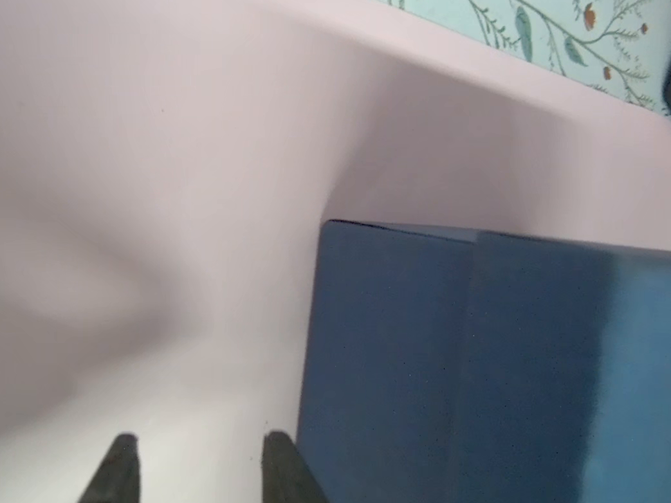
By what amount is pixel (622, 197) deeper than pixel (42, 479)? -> 17.5 centimeters
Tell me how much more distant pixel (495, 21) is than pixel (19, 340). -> 9.9 centimeters
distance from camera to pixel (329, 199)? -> 13.4 centimeters
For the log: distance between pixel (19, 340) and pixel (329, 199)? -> 9.0 centimeters
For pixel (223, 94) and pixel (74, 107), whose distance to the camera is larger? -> pixel (223, 94)
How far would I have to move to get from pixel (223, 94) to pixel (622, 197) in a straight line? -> 22.9 centimeters
